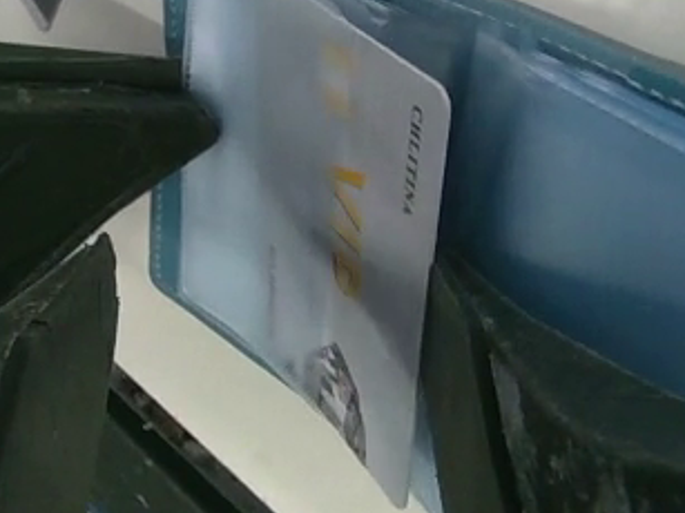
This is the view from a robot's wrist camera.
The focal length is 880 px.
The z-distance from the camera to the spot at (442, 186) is 14.3 centimetres.
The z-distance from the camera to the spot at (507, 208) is 13.5 centimetres.
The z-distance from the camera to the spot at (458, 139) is 13.6 centimetres.
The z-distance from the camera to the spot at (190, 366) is 24.4 centimetres.
